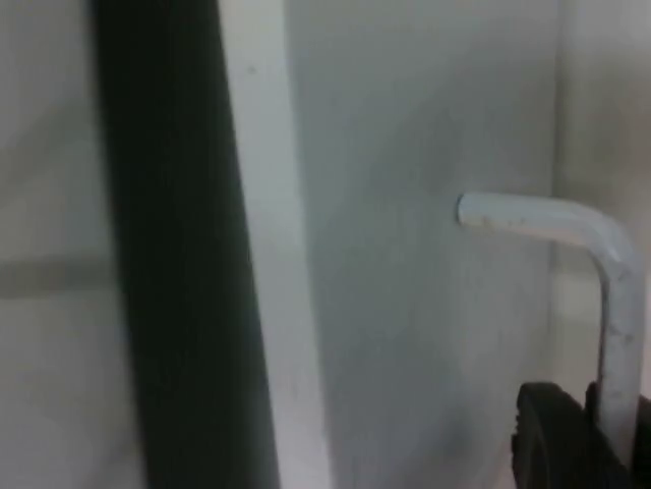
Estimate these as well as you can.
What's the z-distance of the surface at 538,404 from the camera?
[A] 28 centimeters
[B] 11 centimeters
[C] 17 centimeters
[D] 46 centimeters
[B]
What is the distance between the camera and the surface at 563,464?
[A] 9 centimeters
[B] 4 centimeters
[A]
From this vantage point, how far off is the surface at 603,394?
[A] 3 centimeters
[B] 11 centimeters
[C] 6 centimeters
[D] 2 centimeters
[B]
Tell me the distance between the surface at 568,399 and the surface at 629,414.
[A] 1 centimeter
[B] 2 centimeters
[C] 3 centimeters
[A]
